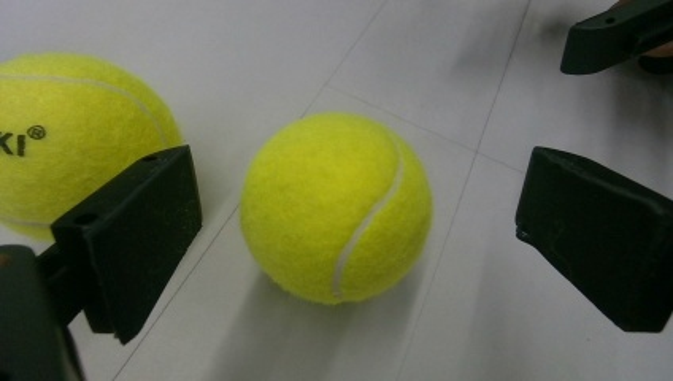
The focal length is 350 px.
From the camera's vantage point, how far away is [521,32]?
9.57 inches

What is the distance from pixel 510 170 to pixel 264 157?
0.451ft

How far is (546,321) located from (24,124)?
0.649ft

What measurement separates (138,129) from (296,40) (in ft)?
0.43

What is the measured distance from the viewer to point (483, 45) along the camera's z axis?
0.762ft

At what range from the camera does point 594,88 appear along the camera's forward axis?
221 millimetres

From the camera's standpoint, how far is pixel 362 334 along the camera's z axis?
13.6cm

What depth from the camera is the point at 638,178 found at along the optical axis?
0.618ft

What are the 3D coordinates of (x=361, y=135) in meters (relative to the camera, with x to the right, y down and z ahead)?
(0.008, -0.017, 0.104)

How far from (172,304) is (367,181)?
9.4cm

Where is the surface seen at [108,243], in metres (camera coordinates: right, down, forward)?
(-0.041, 0.010, 0.062)

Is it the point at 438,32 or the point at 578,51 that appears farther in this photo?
the point at 438,32

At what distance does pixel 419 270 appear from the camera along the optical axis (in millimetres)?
151

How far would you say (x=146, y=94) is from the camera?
0.12 meters

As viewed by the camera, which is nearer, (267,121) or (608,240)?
(608,240)

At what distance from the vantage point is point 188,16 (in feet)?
0.70

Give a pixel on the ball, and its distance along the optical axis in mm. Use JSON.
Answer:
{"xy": [337, 208], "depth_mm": 94}

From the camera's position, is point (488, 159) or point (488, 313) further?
point (488, 159)
